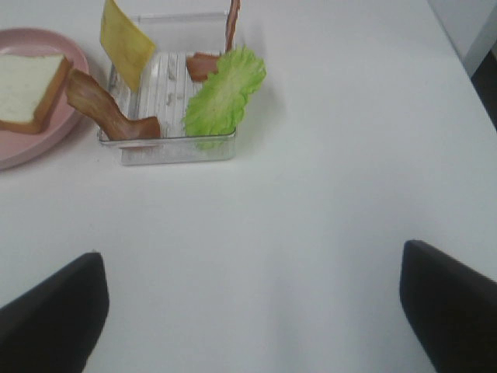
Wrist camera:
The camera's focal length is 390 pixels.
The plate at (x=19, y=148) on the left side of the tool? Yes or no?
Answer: Yes
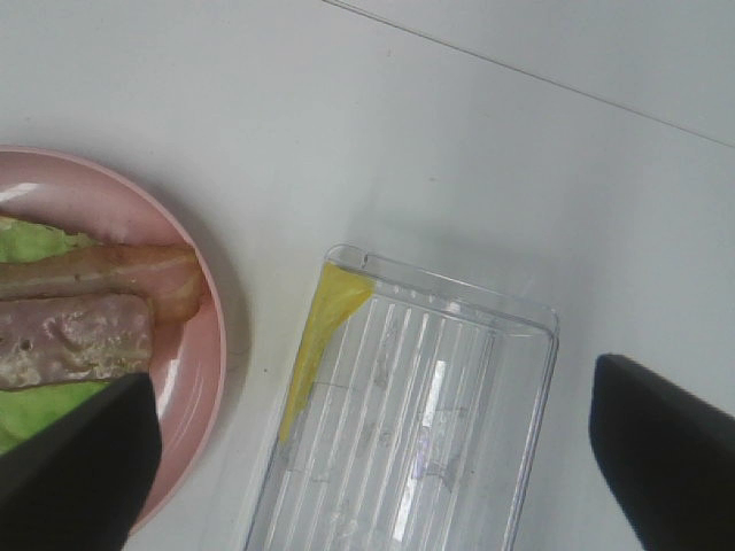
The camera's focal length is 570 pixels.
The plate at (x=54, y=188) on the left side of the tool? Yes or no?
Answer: Yes
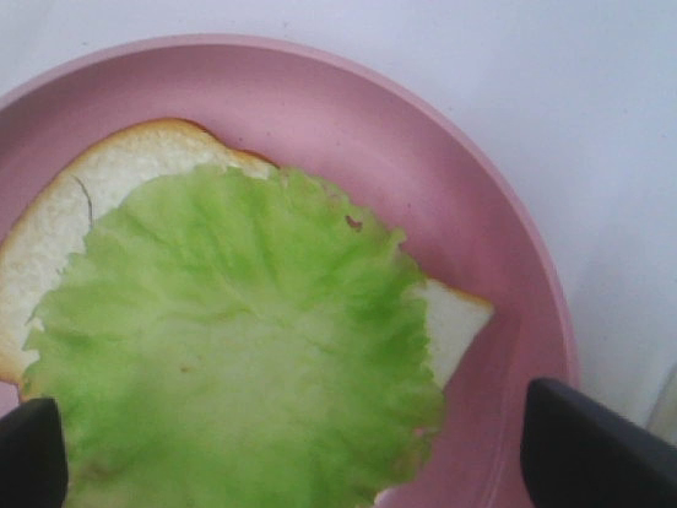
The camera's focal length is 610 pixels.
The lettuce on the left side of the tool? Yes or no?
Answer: Yes
